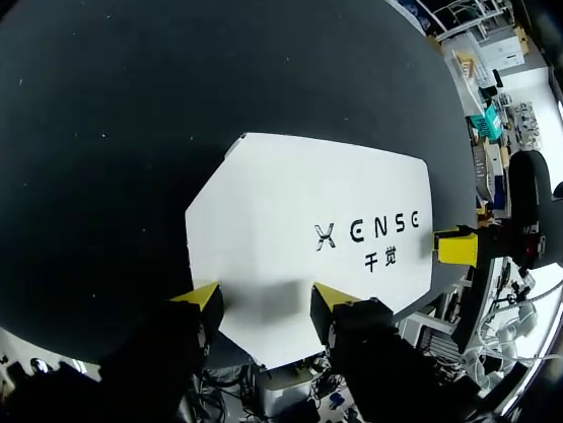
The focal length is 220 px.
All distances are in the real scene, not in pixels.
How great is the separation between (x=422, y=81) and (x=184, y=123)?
1.353 feet

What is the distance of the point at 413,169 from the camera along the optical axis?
17.0 centimetres

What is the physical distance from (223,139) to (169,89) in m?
0.059

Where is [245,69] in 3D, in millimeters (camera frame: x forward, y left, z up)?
(147, 28, 118)

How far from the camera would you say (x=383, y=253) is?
150mm

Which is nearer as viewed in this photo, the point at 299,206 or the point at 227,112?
the point at 299,206

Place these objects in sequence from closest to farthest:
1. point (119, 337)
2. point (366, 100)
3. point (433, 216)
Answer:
point (119, 337) → point (366, 100) → point (433, 216)

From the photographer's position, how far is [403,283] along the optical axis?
0.532 ft

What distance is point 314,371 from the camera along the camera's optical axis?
1.071 metres

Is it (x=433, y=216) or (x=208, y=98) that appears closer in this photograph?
(x=208, y=98)

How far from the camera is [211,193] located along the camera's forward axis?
4.53 inches

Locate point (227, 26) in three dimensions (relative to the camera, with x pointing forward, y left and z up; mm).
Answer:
(139, 47, 172)

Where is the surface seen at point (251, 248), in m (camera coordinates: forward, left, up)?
(0.113, 0.016, -0.020)

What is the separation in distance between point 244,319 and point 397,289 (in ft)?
0.426

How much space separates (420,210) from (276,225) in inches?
5.76

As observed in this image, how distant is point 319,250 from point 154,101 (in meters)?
0.152

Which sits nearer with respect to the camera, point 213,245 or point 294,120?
point 213,245

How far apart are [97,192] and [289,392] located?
0.981m

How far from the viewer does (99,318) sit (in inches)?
3.91

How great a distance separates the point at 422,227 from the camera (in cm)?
17.4

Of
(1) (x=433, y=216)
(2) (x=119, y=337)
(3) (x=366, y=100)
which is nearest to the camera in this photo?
(2) (x=119, y=337)

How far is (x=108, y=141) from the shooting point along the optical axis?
0.106 meters

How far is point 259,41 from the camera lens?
5.98 inches
